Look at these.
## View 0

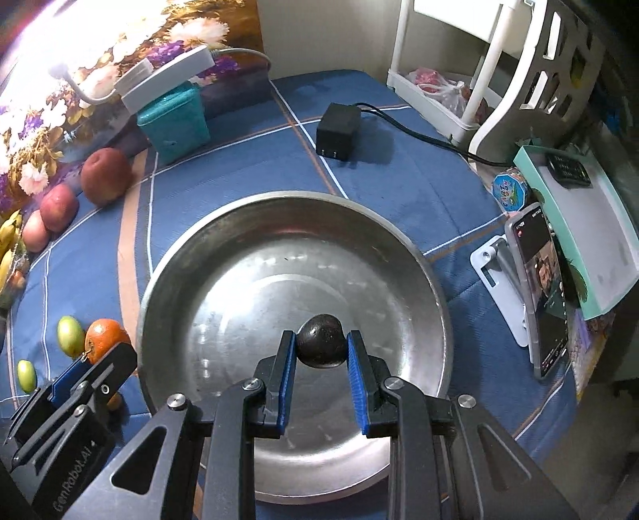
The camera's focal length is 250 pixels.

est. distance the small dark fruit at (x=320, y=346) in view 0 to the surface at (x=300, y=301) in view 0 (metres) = 0.087
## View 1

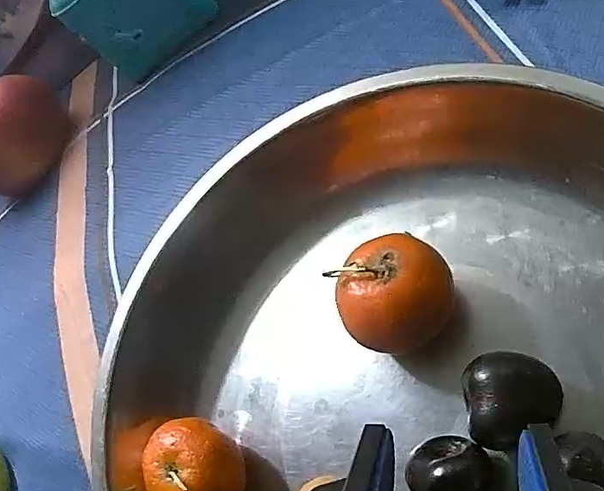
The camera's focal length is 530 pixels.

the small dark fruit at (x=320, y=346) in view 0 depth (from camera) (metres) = 0.108
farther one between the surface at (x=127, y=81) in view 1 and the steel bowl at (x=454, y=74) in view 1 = surface at (x=127, y=81) in view 1
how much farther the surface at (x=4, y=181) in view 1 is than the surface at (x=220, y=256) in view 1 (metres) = 0.108
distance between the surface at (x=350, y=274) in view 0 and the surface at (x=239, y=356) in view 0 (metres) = 0.111
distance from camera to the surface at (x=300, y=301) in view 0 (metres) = 0.193
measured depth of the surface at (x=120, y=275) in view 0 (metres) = 0.194
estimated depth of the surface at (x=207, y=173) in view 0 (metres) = 0.241
